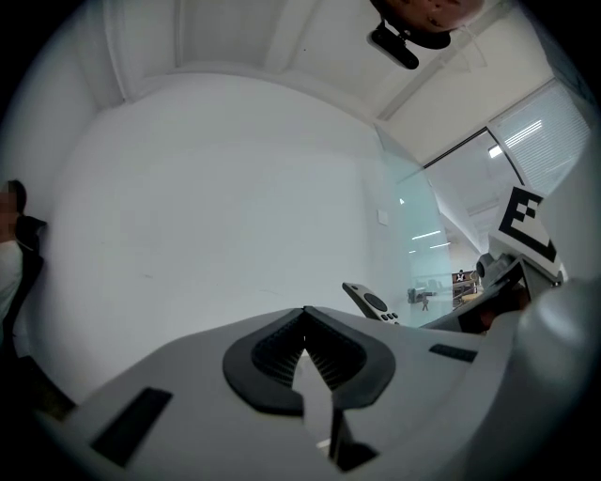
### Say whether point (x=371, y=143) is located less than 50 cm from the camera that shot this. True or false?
false

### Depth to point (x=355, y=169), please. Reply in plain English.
Point (x=355, y=169) is at a depth of 80.8 cm.

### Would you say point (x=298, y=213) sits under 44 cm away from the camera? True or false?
false

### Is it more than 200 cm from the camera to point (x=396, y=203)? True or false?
false

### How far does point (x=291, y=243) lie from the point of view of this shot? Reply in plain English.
Seen from the camera, point (x=291, y=243) lies at a depth of 54.4 cm.

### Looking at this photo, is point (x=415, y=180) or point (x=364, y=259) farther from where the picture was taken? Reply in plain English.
For point (x=415, y=180) versus point (x=364, y=259), the deeper object is point (x=415, y=180).

